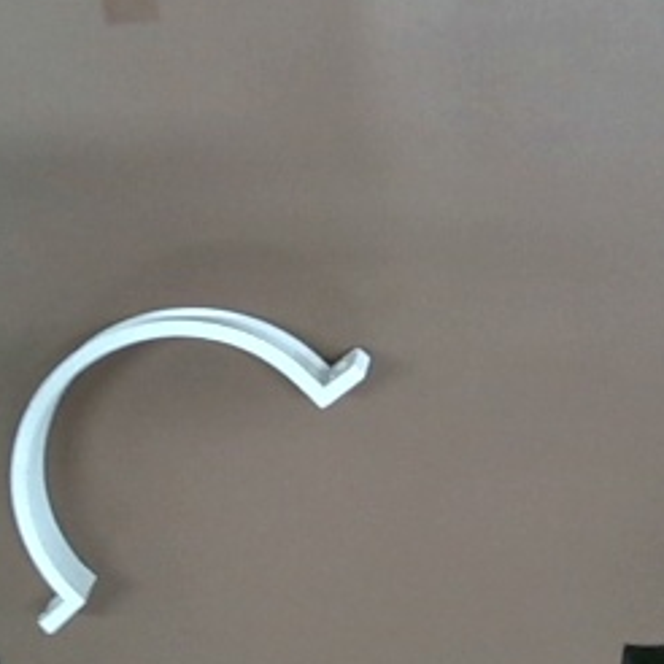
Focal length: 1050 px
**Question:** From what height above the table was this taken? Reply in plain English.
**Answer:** The camera is at 0.463 meters.

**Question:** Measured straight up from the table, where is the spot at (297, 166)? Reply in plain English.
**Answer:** It's 0.000 meters up.

